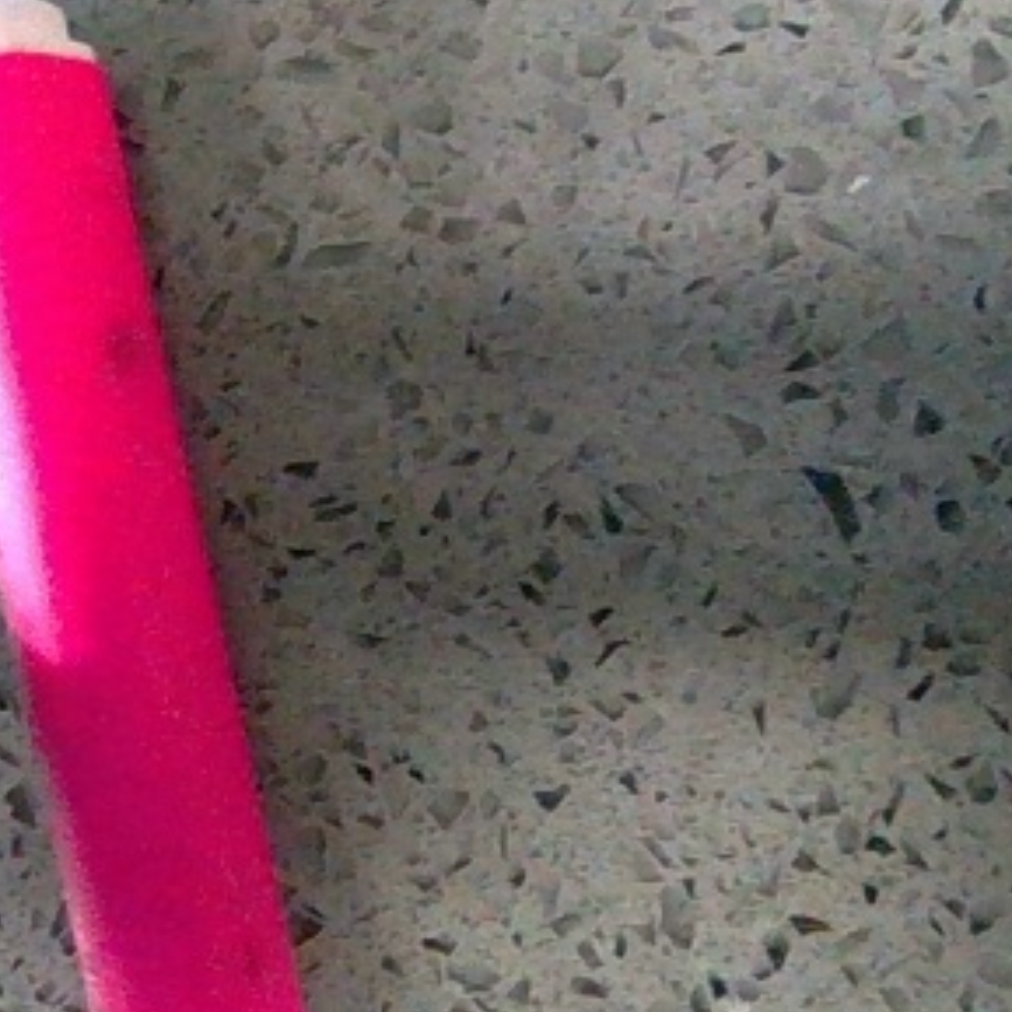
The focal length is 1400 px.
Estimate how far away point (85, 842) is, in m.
0.096
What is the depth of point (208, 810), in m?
0.096
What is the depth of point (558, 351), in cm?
10.5
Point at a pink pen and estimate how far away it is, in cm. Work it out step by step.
Pixel: (12, 152)
Edge pixels: (8, 623), (210, 581)
Apparent span = √((210 − 8)² + (623 − 581)²) = 206 px
True span ≈ 1.4 cm
Distance = focal length × true span ÷ apparent span = 1400 × 1.4 ÷ 206 = 9.5 cm
